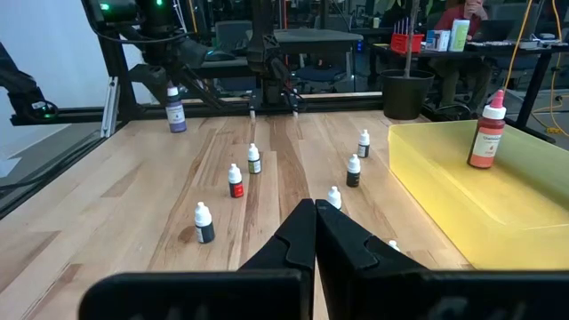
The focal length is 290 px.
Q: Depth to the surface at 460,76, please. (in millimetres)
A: 2595 millimetres.
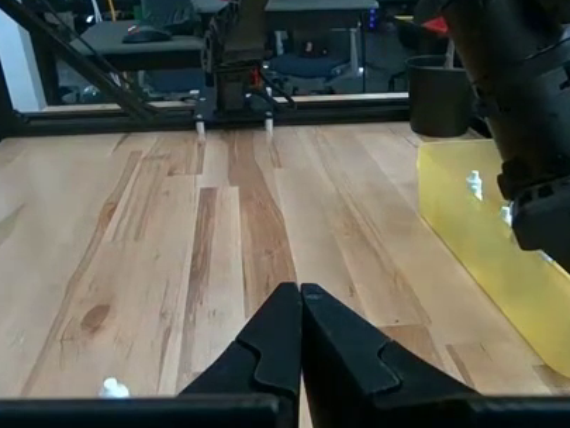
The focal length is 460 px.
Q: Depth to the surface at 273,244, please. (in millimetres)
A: 427 millimetres.
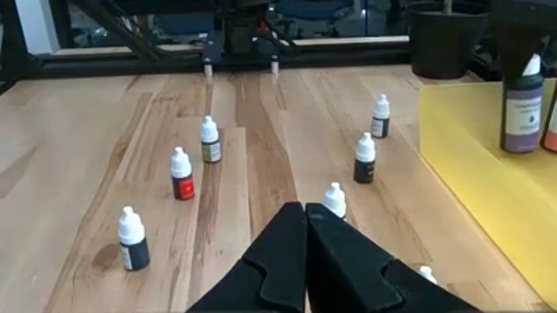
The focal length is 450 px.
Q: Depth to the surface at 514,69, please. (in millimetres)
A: 422 millimetres.
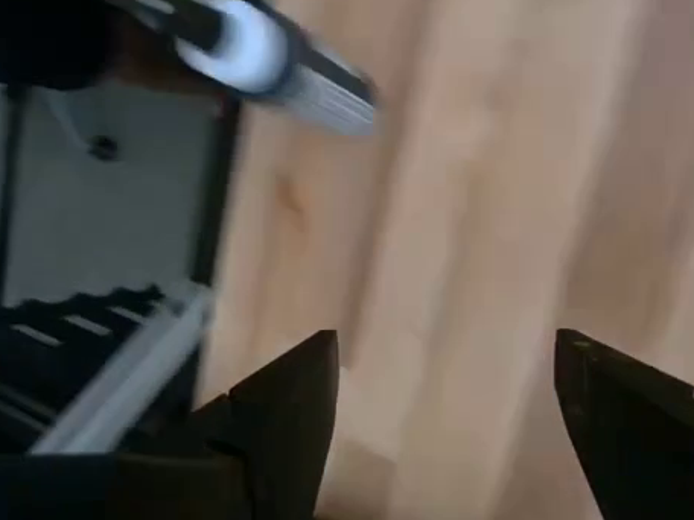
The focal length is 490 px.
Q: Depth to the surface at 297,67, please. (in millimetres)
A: 188 millimetres.
